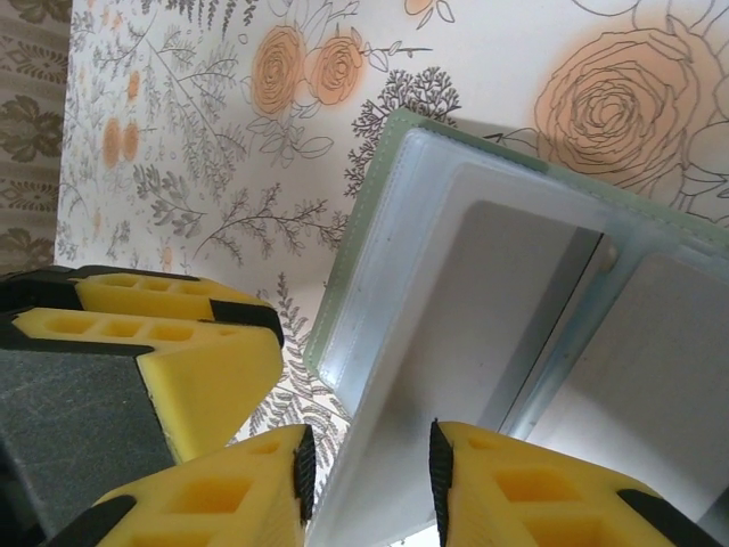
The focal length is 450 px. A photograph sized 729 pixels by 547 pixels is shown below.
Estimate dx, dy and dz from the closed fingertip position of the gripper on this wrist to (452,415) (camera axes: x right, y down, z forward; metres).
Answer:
(0.020, -0.001, 0.015)

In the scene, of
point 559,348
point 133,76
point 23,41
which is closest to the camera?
point 559,348

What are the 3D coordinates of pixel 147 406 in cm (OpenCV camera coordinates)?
(-5.0, 3.0, 9.9)

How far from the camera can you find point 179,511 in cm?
6.4

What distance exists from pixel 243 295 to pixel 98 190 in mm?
291

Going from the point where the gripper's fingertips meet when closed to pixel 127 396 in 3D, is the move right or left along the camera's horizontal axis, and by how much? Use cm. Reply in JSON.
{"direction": "left", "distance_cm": 5.4}

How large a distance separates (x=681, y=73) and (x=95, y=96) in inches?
16.59

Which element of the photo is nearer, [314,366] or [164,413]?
[164,413]

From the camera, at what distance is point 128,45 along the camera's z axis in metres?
0.323

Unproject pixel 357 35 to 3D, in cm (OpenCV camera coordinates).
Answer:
(-0.4, -8.9, 16.7)

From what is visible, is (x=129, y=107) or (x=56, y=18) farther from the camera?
(x=56, y=18)

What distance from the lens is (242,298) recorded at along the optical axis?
0.150 metres

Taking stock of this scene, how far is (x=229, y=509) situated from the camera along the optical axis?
7.1cm

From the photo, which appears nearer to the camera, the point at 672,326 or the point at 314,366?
the point at 672,326

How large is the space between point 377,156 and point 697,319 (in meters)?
0.106

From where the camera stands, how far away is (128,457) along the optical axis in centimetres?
10.1

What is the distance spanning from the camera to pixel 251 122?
0.215 metres

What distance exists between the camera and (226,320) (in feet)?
0.472

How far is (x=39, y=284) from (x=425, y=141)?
123mm

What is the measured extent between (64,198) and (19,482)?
429 millimetres

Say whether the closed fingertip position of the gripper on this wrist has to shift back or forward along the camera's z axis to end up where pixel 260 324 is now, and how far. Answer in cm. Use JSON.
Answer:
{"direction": "forward", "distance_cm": 5.3}

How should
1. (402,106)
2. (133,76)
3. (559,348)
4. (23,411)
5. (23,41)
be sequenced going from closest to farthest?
1. (23,411)
2. (559,348)
3. (402,106)
4. (133,76)
5. (23,41)

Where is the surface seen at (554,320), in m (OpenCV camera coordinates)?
(0.047, 0.012, 0.112)

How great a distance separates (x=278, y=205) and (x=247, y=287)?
45mm

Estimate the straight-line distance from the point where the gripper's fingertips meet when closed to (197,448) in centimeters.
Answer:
4.4

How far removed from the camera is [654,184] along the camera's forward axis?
10.3 centimetres

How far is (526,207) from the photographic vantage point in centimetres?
8.9
